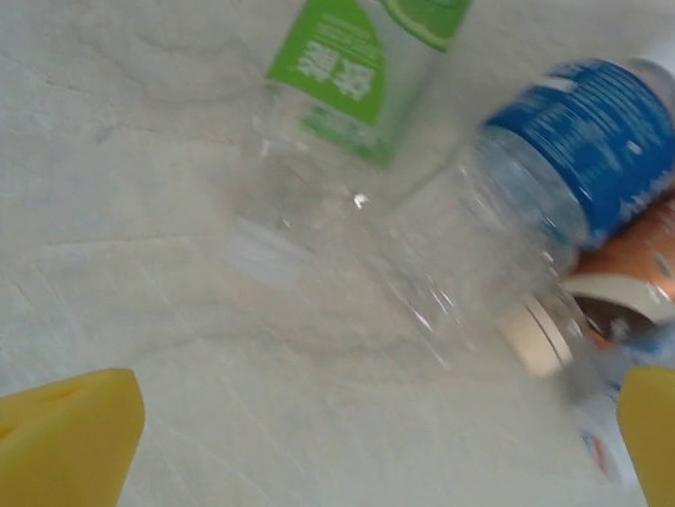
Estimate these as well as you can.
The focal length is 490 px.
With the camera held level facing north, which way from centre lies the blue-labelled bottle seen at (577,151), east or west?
East.
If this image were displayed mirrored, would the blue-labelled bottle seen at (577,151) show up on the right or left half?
Left.
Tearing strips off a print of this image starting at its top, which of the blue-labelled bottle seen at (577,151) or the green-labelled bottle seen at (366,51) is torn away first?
The green-labelled bottle.
